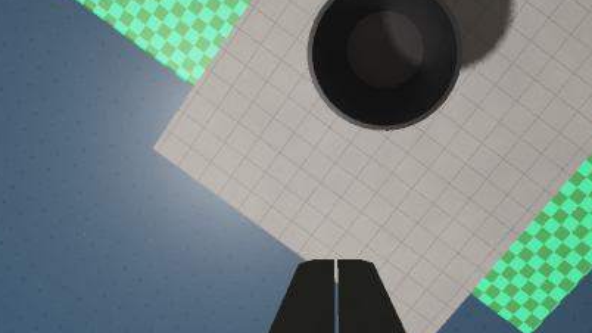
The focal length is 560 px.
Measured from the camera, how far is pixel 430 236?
1.470 ft

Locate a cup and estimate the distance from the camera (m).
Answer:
(385,52), 0.417 m

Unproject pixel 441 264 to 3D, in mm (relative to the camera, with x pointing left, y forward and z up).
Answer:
(-117, 452, -79)

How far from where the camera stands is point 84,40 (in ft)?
3.645

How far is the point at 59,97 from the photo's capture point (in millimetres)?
1147

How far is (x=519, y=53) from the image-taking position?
15.96 inches

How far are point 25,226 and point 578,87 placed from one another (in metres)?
1.140

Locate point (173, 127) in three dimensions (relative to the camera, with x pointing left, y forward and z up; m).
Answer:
(0.099, 0.462, 0.032)

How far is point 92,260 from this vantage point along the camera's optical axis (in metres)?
1.217

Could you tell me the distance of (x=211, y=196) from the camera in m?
1.143

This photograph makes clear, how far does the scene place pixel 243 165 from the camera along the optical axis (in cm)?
46.0

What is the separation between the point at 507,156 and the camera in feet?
1.391
